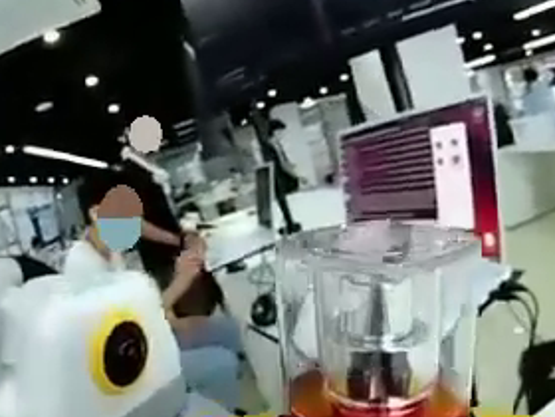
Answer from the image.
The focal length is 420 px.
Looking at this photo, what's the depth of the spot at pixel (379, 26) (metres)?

I'd estimate 0.51 m.

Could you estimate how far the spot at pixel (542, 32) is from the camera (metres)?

4.64 m, roughly.

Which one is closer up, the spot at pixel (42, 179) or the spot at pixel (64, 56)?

the spot at pixel (64, 56)

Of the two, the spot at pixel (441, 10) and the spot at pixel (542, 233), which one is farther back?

The spot at pixel (542, 233), by depth.

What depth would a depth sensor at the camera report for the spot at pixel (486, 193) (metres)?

Roughly 0.50 m from the viewpoint.

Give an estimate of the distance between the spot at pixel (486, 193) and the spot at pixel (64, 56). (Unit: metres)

Close to 4.07 m.

